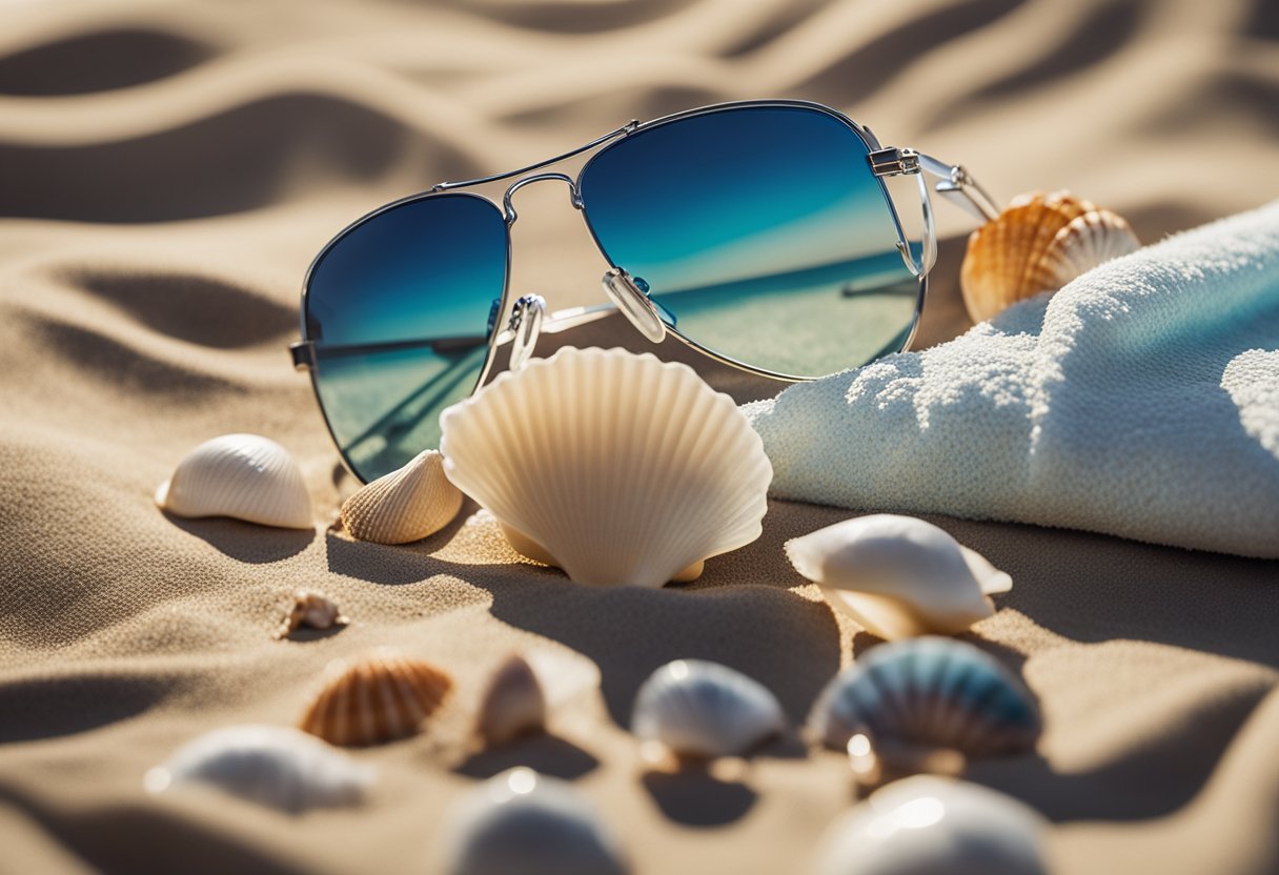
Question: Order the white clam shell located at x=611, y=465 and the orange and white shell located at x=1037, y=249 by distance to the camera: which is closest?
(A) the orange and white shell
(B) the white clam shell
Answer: B

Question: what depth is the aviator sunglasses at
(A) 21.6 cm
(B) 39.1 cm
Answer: B

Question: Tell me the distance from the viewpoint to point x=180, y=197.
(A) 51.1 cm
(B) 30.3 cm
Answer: A

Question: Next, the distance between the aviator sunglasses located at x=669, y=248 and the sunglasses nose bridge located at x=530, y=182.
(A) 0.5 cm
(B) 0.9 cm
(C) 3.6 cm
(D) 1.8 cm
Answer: C

